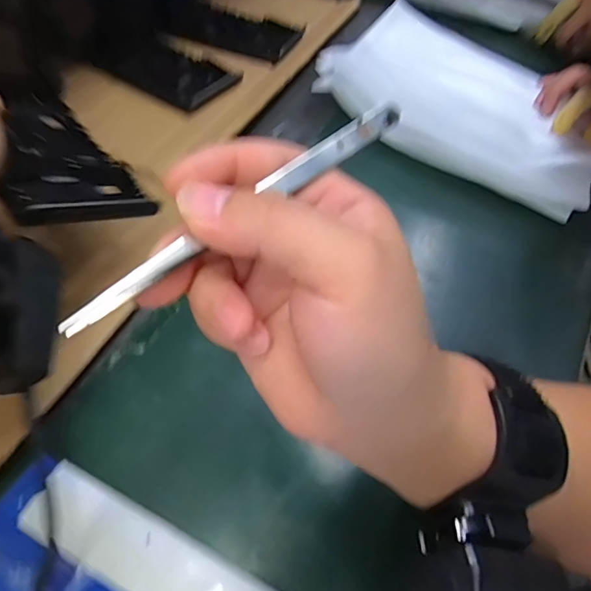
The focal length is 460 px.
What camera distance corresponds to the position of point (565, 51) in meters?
0.54

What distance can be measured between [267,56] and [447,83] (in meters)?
0.18

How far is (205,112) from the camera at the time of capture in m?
0.42

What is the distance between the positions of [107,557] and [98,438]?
0.06 meters

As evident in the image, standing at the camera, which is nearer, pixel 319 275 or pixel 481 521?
pixel 319 275

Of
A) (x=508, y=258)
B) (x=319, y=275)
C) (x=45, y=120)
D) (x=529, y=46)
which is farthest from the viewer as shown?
(x=529, y=46)

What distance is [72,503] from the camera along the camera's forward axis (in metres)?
0.23

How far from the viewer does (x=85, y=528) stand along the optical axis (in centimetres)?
22.8

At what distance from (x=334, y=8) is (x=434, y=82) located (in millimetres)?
183

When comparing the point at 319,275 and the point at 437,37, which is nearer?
the point at 319,275

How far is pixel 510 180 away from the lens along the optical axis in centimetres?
38.7

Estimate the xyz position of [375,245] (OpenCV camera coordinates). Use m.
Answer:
(0.023, -0.014, 0.132)

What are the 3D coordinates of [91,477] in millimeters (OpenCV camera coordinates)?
(-107, 95, 243)

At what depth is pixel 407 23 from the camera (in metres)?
0.49

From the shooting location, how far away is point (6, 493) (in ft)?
0.78

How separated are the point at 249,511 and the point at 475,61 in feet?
1.60

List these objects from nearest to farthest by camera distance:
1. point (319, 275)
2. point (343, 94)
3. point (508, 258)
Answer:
point (319, 275)
point (508, 258)
point (343, 94)

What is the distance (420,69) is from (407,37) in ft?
0.15

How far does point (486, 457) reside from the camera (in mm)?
162

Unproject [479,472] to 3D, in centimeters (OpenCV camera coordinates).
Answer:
(6.5, 6.2, 16.4)

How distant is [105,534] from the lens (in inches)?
9.01

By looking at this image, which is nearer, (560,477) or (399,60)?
(560,477)

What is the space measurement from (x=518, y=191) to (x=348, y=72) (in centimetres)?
17.7
